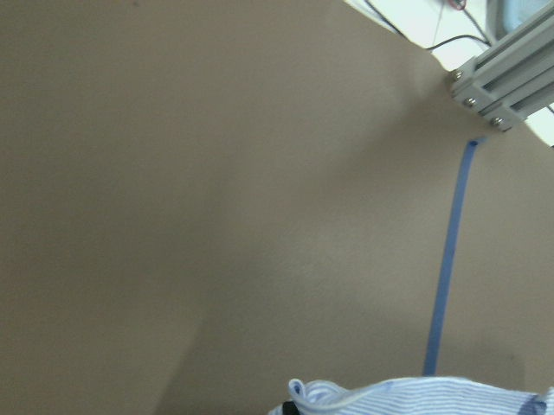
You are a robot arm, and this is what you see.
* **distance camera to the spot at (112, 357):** 0.197 m
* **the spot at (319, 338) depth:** 0.240 m
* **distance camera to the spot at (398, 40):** 0.347 m
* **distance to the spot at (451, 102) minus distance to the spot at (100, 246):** 0.138 m
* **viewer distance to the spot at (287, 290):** 0.242 m
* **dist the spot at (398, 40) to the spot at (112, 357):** 0.324 m
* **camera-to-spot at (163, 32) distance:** 0.260 m
